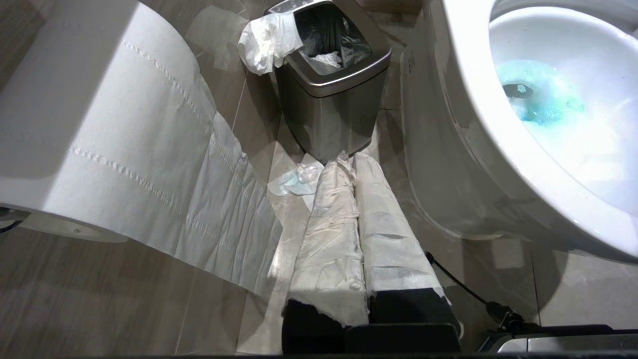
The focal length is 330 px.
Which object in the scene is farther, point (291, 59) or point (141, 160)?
point (291, 59)

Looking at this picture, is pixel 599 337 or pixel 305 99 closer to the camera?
pixel 599 337

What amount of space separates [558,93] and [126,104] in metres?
0.677

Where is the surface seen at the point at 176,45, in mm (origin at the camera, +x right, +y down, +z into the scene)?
(-74, -71, 166)

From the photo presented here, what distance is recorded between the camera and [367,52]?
0.605 m

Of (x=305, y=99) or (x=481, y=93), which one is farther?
(x=305, y=99)

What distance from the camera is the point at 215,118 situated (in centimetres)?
22.0

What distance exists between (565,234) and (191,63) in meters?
0.392

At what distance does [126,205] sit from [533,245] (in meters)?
0.823

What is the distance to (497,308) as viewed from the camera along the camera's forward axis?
1.811ft

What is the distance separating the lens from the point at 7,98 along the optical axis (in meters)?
0.126

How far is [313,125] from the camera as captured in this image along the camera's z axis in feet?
2.166

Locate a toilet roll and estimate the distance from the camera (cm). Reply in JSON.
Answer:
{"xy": [125, 124], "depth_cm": 13.7}

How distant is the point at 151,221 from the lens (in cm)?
15.5

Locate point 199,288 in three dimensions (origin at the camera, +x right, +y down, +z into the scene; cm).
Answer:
(-17.0, 15.0, 45.2)

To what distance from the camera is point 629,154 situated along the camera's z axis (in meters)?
0.460

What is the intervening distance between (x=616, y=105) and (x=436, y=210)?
0.350 meters

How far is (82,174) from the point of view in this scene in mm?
121
